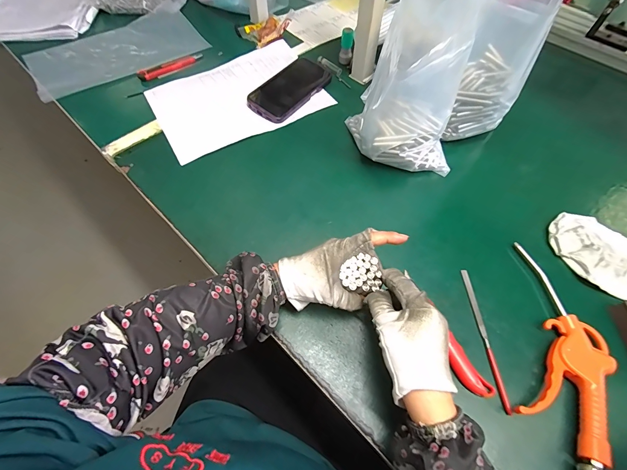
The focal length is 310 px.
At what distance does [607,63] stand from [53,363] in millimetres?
1005

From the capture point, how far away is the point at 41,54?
0.65m

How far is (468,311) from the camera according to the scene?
14.52 inches

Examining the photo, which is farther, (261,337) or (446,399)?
(261,337)

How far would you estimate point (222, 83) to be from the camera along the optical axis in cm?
59.8

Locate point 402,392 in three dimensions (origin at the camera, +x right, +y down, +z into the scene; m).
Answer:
(0.073, 0.129, 0.254)

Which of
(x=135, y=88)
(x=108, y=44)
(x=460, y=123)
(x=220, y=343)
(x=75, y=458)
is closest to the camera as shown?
(x=75, y=458)

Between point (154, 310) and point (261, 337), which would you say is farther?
point (261, 337)

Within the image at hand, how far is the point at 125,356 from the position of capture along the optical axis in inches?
10.44

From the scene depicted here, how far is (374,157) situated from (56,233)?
80.98 inches

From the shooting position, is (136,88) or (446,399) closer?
(446,399)

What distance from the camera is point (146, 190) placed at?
1.528 ft

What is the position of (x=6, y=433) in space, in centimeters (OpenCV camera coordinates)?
(-18.1, 11.7, 18.2)

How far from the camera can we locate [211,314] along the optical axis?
0.31 m

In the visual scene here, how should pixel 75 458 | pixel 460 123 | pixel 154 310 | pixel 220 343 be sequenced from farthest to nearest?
pixel 460 123 → pixel 220 343 → pixel 154 310 → pixel 75 458

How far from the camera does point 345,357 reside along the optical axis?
0.34 metres

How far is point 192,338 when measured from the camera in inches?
11.68

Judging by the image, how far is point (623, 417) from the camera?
0.35m

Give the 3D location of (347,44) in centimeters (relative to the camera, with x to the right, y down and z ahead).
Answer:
(6.7, -37.1, 60.4)

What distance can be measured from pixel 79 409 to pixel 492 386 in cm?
37.4

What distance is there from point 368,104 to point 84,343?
0.44 m

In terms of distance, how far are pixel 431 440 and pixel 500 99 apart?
0.45m

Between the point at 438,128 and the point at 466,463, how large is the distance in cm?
37.2
